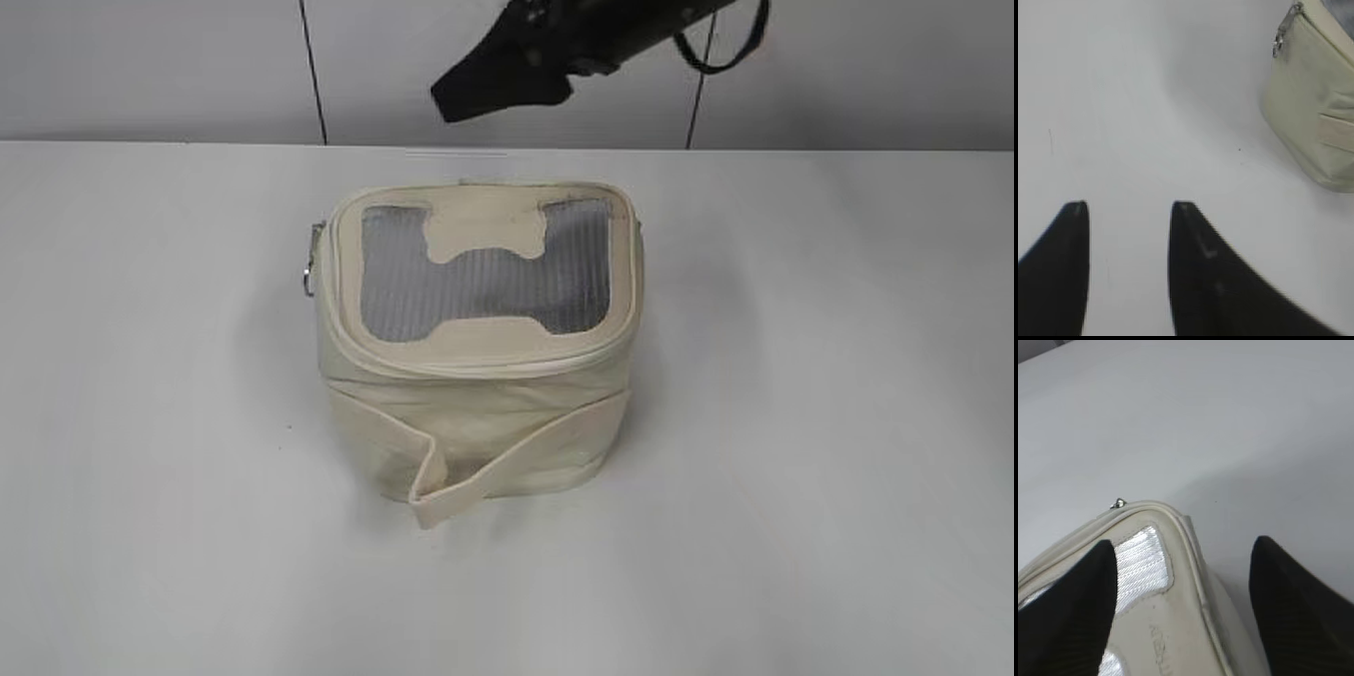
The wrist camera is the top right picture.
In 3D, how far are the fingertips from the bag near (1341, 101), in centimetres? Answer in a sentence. The bag near (1341, 101) is located 31.2 cm from the end effector's fingertips.
